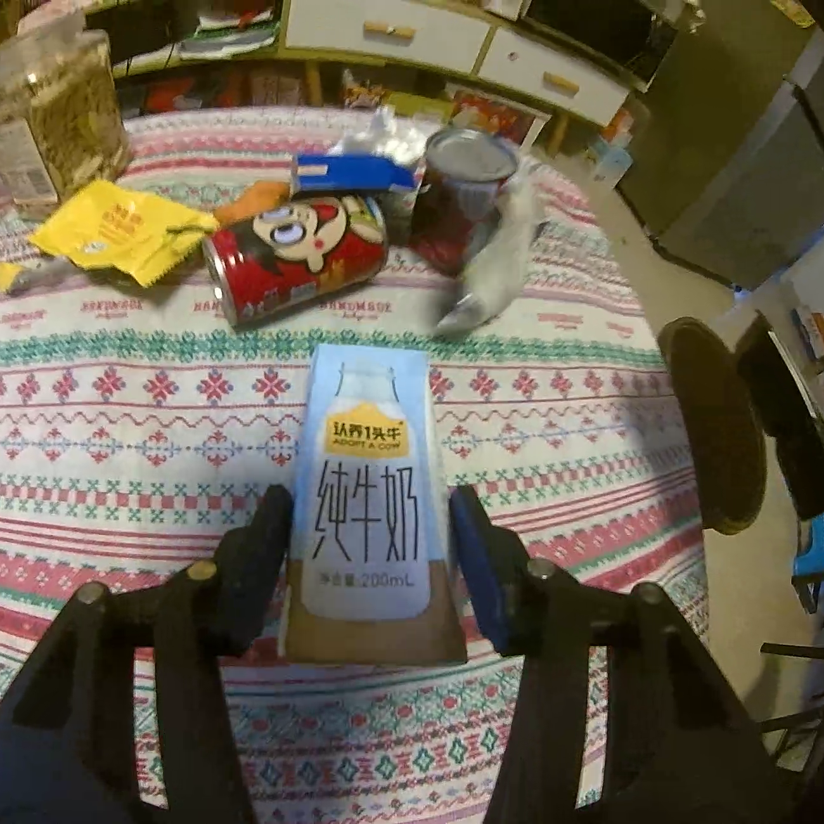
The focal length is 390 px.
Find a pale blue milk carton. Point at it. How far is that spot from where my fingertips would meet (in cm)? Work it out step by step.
Where the fingertips would meet: pixel (368, 500), depth ≈ 13.1 cm
Pale blue milk carton: pixel (371, 481), depth ≈ 10.6 cm
Forward = object depth - fingertip depth = 10.6 - 13.1 = -2.5 cm
Right of the fingertips ≈ 0.1 cm
Down from the fingertips ≈ -1.2 cm
Total distance = √(forward² + right² + down²) = √((-2.5)² + 0.1² + (-1.2)²) = 2.8 cm
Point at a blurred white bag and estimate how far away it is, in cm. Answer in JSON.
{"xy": [490, 260], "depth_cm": 16.1}
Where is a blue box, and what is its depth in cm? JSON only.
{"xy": [351, 173], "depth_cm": 16.9}
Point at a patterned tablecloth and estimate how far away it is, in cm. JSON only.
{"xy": [70, 444], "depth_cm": 14.4}
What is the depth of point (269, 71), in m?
0.712
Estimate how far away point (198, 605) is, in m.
0.064
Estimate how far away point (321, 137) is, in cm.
26.8
